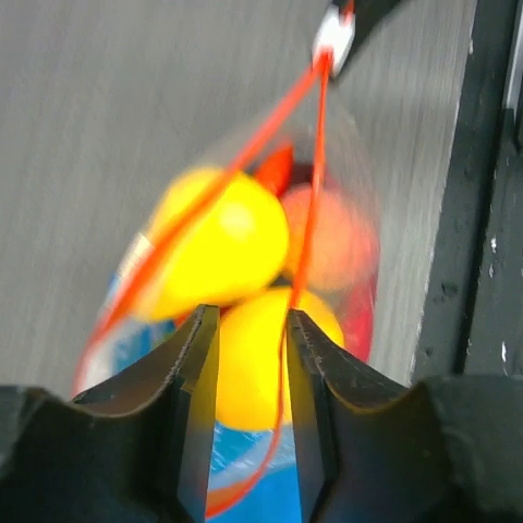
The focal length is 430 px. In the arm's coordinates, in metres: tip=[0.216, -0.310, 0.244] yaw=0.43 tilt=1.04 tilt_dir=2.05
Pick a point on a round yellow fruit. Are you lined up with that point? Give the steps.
Round yellow fruit: at (252, 326)
Where the gripper would land, going straight down: (263, 321)
Offset right in the image ≈ -0.006 m
Offset up in the image ≈ -0.003 m
Image right, in the arm's axes = (cos(yaw), sin(yaw)) = (cos(0.43), sin(0.43)) = (0.909, 0.417)
Image up, in the arm's axes = (-sin(yaw), cos(yaw)) = (-0.417, 0.909)
Move = offset right × image right + offset up × image up = -0.006 × (0.909, 0.417) + (-0.003) × (-0.417, 0.909) = (-0.004, -0.005) m
Goal = tip + move = (0.216, -0.310) + (-0.004, -0.005) = (0.212, -0.315) m
Length of the move = √((-0.004)² + (-0.005)²) = 0.006 m
Lined up (within 0.02 m)? 0.006 < 0.02, so yes
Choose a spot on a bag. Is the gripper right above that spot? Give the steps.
Bag: at (258, 236)
Where the gripper would land, going straight down: (263, 321)
Offset right in the image ≈ -0.001 m
Offset up in the image ≈ 0.040 m
Image right, in the arm's axes = (cos(yaw), sin(yaw)) = (cos(0.43), sin(0.43)) = (0.909, 0.417)
Image up, in the arm's axes = (-sin(yaw), cos(yaw)) = (-0.417, 0.909)
Move = offset right × image right + offset up × image up = -0.001 × (0.909, 0.417) + 0.040 × (-0.417, 0.909) = (-0.018, 0.036) m
Goal = tip + move = (0.216, -0.310) + (-0.018, 0.036) = (0.198, -0.274) m
Length of the move = √((-0.018)² + 0.036²) = 0.040 m
Lined up (within 0.02 m)? 0.040 ≥ 0.02, so no
